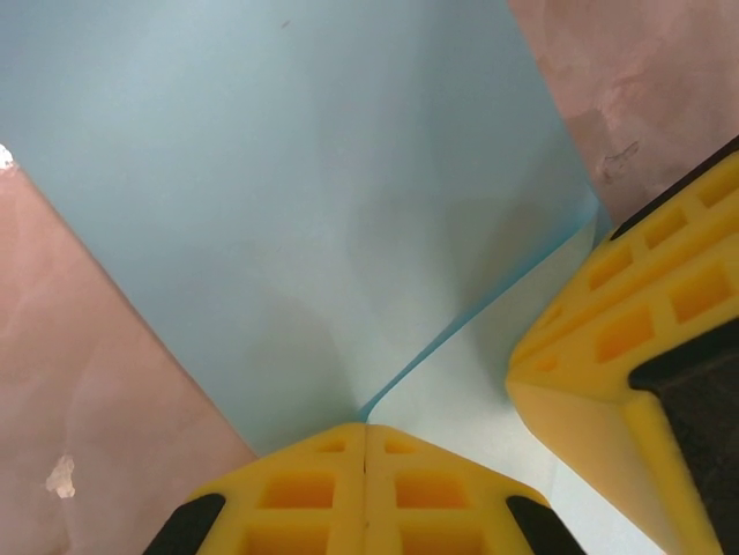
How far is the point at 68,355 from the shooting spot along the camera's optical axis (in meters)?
0.077

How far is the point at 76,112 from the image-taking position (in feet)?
0.244

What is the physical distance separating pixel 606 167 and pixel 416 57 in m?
0.053

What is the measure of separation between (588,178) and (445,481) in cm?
7.7

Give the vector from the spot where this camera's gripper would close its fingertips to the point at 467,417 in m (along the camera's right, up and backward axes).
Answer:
(0.023, 0.003, -0.009)

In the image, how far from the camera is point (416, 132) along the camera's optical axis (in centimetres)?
9.2

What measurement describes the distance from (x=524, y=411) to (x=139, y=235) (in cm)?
8.2

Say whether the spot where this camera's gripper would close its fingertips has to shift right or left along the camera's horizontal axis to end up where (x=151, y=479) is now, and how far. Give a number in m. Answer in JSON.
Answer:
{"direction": "left", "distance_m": 0.040}

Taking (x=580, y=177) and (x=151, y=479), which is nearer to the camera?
(x=151, y=479)

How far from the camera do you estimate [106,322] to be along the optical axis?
0.079 metres

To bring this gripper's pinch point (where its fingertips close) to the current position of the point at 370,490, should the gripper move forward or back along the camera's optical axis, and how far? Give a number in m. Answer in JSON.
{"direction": "back", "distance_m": 0.029}

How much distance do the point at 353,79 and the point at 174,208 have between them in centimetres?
4.2

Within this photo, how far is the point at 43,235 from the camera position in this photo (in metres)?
0.075

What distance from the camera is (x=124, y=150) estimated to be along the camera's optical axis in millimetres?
77

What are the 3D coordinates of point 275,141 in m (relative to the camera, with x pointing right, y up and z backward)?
(-0.016, 0.026, -0.084)

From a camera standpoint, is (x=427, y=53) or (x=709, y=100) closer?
(x=427, y=53)

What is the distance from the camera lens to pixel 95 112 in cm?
7.5

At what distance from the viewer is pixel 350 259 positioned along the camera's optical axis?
91 millimetres

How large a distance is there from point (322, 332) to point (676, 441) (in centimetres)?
5.9

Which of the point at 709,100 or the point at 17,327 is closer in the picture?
the point at 17,327

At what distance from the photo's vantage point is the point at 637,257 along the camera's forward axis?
0.268 feet

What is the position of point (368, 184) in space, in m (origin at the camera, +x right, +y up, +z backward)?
(0.001, 0.019, -0.090)

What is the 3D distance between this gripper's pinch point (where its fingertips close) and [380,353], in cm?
2.0

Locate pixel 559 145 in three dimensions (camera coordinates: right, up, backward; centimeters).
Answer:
(4.5, 3.1, -10.3)

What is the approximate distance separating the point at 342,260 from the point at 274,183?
0.020 meters
